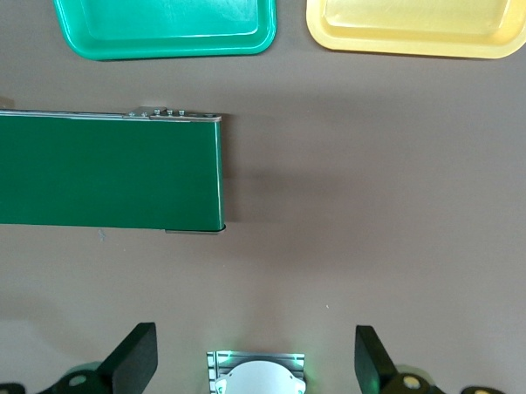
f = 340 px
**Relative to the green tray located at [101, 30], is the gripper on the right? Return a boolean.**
true

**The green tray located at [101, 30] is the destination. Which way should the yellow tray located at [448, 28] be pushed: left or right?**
left

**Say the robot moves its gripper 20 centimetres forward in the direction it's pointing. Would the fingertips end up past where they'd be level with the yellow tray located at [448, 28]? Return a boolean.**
false

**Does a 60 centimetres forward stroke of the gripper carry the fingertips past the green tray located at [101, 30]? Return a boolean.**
true

